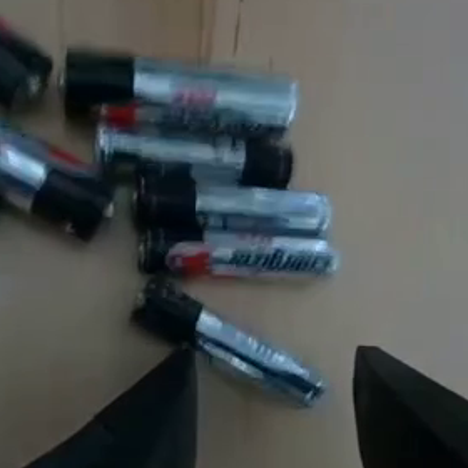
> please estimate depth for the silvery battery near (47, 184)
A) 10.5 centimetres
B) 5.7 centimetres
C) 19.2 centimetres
A
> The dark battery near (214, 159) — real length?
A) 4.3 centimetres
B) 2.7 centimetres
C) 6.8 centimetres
A
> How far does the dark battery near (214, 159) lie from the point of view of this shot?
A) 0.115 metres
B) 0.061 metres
A
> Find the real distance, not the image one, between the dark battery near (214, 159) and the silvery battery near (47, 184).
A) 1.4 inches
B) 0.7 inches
A
